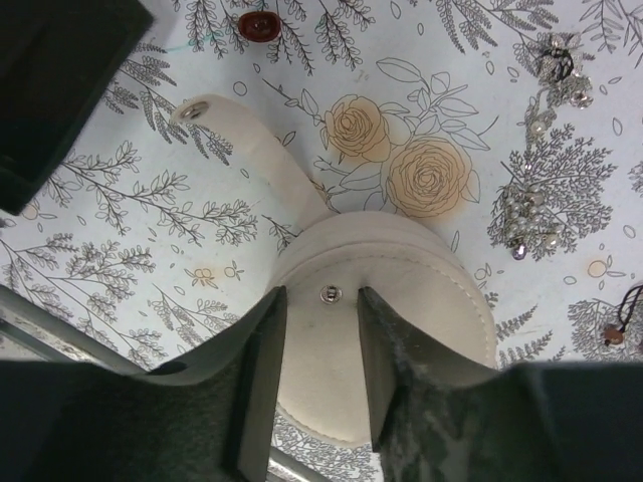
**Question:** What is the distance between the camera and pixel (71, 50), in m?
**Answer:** Around 0.124 metres.

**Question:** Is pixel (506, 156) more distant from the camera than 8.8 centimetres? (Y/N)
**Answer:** Y.

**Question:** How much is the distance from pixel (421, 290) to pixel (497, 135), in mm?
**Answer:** Around 85 millimetres.

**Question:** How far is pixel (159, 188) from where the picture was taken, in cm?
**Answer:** Around 19.4 centimetres.

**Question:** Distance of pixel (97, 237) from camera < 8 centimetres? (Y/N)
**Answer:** N.

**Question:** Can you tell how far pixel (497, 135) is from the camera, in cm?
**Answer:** Around 17.8 centimetres.

